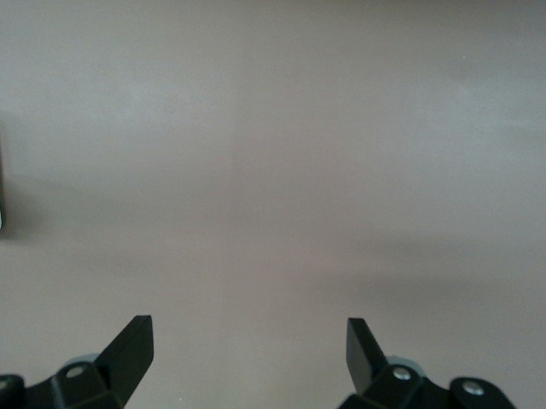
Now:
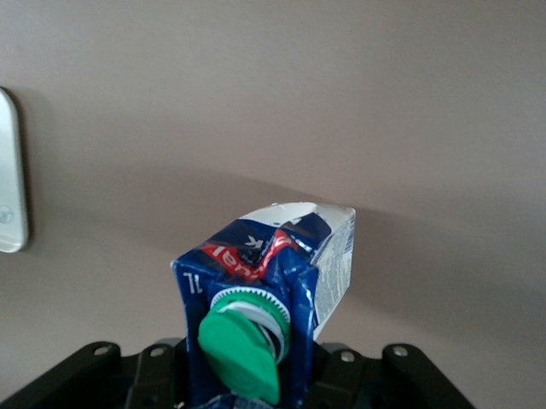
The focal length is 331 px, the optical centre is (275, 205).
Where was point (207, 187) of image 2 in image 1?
[147, 159]
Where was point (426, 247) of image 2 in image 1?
[284, 171]
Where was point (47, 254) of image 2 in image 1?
[23, 237]
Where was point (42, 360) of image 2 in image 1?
[19, 336]
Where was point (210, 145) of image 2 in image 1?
[146, 132]
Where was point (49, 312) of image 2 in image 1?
[26, 288]
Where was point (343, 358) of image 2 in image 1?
on the gripper
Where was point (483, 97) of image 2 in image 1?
[292, 84]
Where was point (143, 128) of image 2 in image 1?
[98, 128]
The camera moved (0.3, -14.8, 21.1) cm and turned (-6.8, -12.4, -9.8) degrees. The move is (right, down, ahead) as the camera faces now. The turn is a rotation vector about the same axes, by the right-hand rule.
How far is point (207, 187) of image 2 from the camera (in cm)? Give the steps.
In image 1: (147, 159)
Lens distortion: small
With the camera's turn undone = (147, 159) rotated by (6.8, 12.4, 9.8) degrees = (234, 107)
Shift in y = 107 − 187 = -80 px
Pixels from centre = 107 − 205 = -98 px
Depth = (focal length × move down − pixels from centre × move ahead) ÷ shift = (331 × (-14.8) − (-98) × 21.1) ÷ (-80) = (-4898.8 − (-2067.8)) ÷ (-80) = -2831 ÷ (-80) = 35.4 cm
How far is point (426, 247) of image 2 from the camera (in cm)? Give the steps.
In image 1: (284, 171)
Lens distortion: small
With the camera's turn undone = (284, 171) rotated by (6.8, 12.4, 9.8) degrees = (367, 137)
Shift in y = 137 − 247 = -110 px
Pixels from centre = 137 − 205 = -68 px
Depth = (focal length × move down − pixels from centre × move ahead) ÷ shift = (331 × (-14.8) − (-68) × 21.1) ÷ (-110) = (-4898.8 − (-1434.8)) ÷ (-110) = -3464 ÷ (-110) = 31.5 cm
